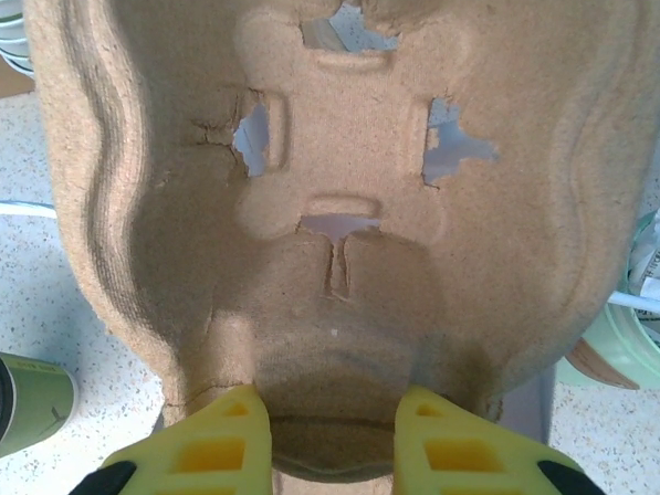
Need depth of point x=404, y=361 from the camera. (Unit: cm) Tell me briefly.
Estimated at 8.6 cm.

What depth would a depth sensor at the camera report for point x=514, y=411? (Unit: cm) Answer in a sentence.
That's 13.9 cm.

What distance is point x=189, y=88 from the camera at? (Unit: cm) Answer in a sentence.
That's 8.8 cm.

